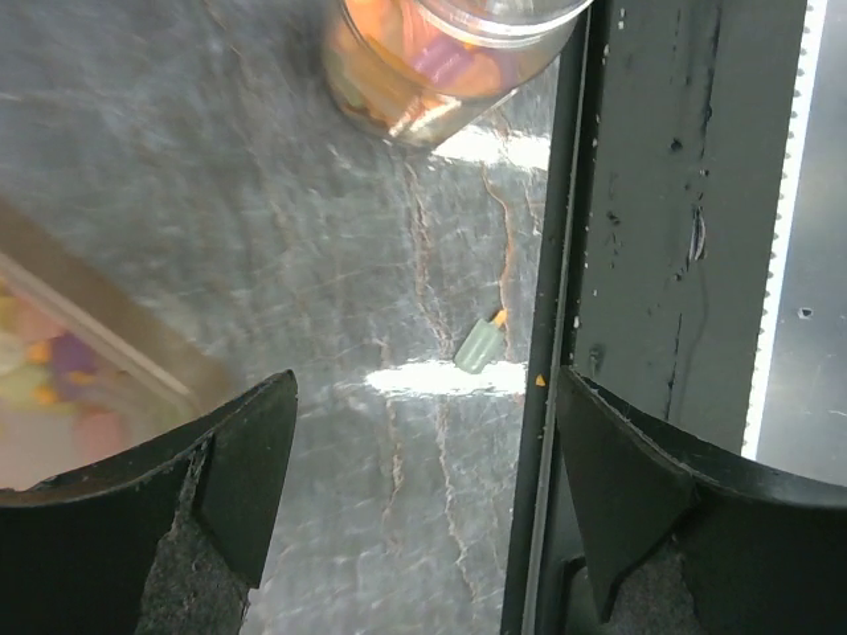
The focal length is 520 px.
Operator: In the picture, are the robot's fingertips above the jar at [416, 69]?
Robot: no
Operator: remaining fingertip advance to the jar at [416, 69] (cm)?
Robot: about 6.8 centimetres
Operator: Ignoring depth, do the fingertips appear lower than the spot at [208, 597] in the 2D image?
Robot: no
